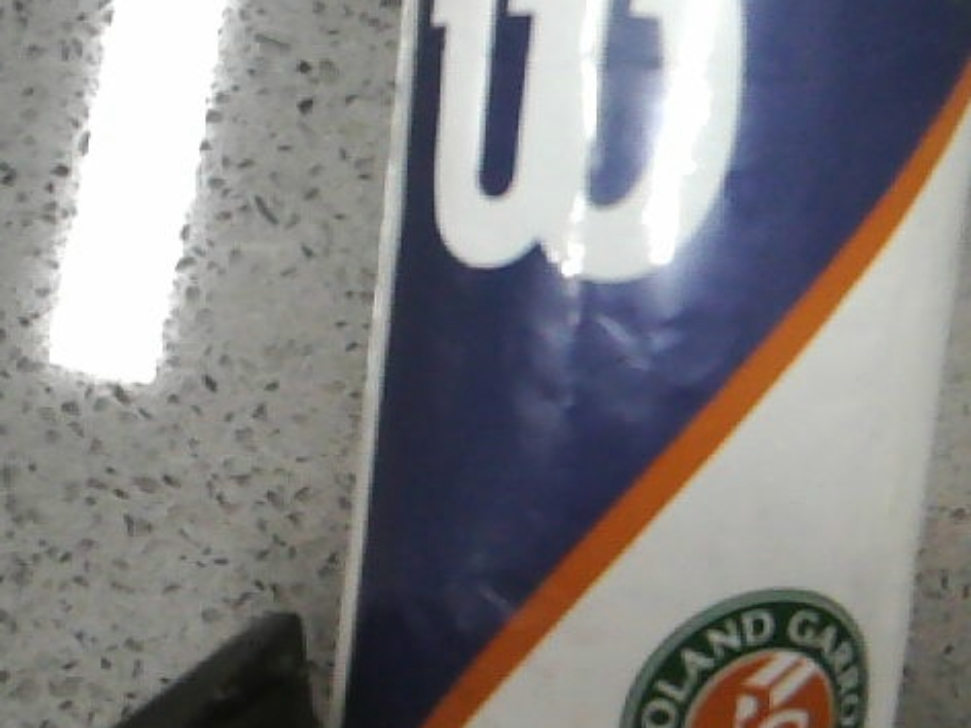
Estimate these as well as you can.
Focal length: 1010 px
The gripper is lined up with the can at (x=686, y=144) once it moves 0 cm right and 6 cm up.
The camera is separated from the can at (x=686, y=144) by 8 cm.
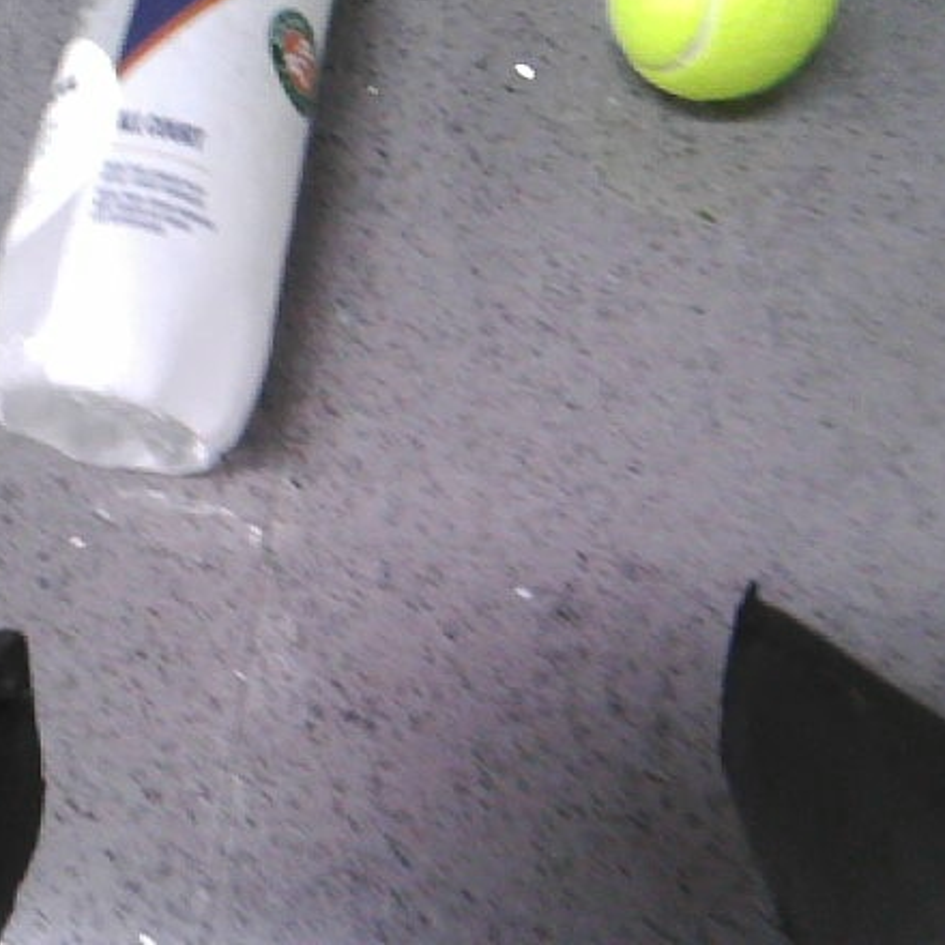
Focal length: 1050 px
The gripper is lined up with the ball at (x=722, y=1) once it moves 10 cm right and 7 cm up.
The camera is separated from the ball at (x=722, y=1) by 30 cm.
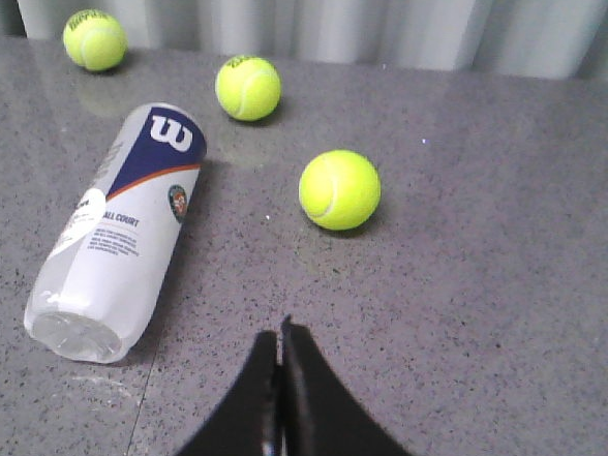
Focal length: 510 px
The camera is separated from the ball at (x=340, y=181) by 40 cm.
